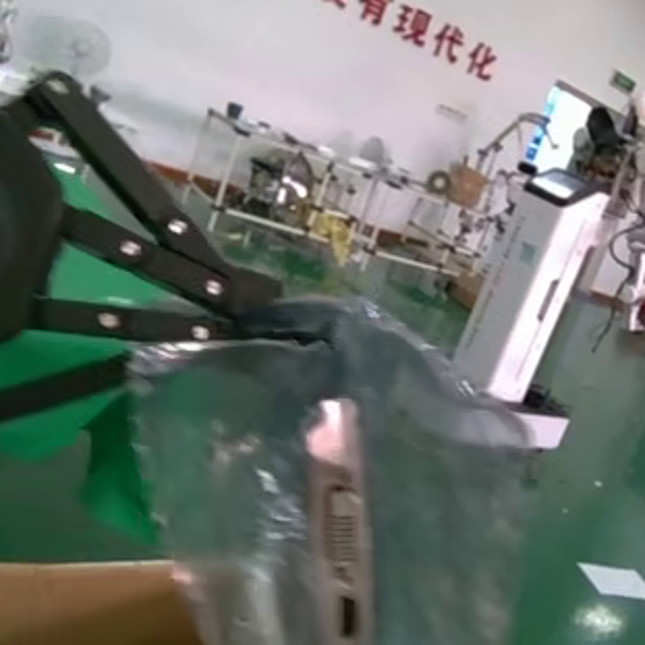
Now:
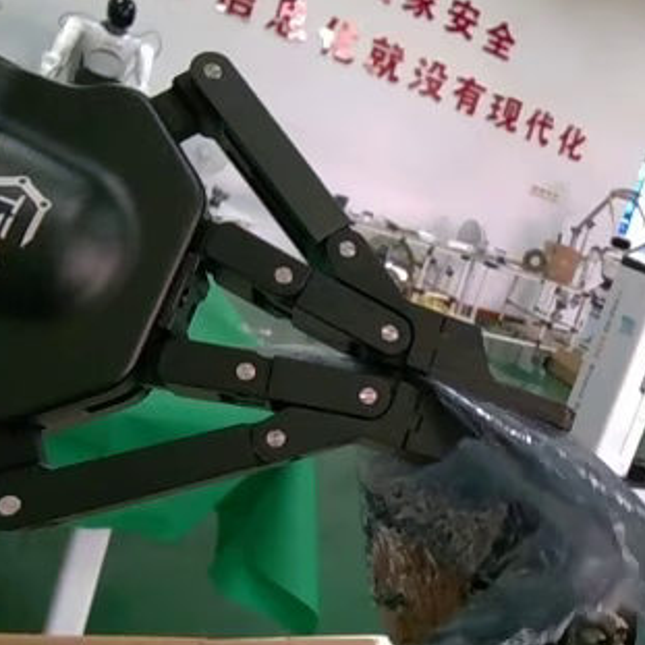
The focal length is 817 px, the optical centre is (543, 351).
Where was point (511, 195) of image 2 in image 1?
[417, 113]
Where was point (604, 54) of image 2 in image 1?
out of view
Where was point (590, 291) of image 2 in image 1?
[494, 215]
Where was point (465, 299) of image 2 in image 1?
[367, 219]
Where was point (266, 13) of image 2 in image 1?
out of view
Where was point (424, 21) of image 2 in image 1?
out of view
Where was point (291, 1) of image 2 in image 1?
out of view
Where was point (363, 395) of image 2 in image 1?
moved
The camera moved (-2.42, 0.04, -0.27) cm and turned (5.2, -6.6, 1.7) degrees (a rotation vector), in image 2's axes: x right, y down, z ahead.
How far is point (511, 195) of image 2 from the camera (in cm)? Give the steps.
Match in image 1: (417, 113)
Lens distortion: small
Without the rotation = (417, 113) rotated by (-5.2, 6.6, -1.7) degrees = (508, 196)
Disparity in x = 508 − 511 = -3 px, too small to triangulate
Depth ≈ 609.5 cm
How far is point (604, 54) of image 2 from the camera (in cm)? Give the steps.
Match in image 1: out of view, so can't triangulate
Depth ≈ 612.4 cm
